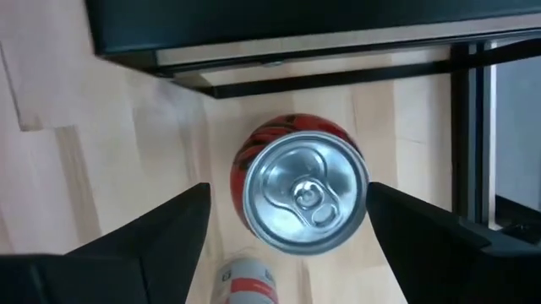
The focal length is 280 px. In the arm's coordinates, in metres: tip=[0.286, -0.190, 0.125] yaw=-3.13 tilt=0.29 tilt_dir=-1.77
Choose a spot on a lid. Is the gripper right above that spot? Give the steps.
Lid: at (307, 177)
Going straight down, the gripper lands at: (293, 193)
Gap right in the picture ~ 0.005 m
Gap up in the picture ~ 0.007 m
Picture right, in the arm's axes = (cos(yaw), sin(yaw)) = (cos(-3.13), sin(-3.13)) = (-1.000, -0.012)
Picture up, in the arm's axes = (-sin(yaw), cos(yaw)) = (0.012, -1.000)
Move = gap right * picture right + gap up * picture up = 0.005 * (-1.000, -0.012) + 0.007 * (0.012, -1.000) = (-0.005, -0.007) m
New position = tip + move = (0.286, -0.190) + (-0.005, -0.007) = (0.281, -0.197) m
Distance to move = sqrt((-0.005)**2 + (-0.007)**2) = 0.009 m
Lined up (within 0.02 m)? 0.009 < 0.02, so yes
